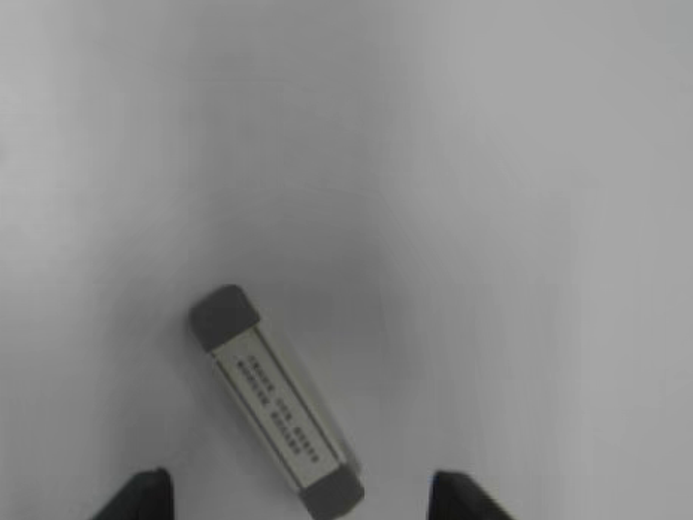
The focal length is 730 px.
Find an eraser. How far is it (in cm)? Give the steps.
Location: (259, 369)
Edges: (212, 293), (349, 511)
Size in pixels = √((349 − 212)² + (511 − 293)²) = 257 px
Actual size ≈ 6.8 cm
Depth = focal length × actual size ÷ size in pixels = 730 × 6.8 ÷ 257 = 19.3 cm
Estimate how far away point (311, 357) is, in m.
0.194
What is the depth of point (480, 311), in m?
0.199
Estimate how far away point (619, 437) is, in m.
0.219
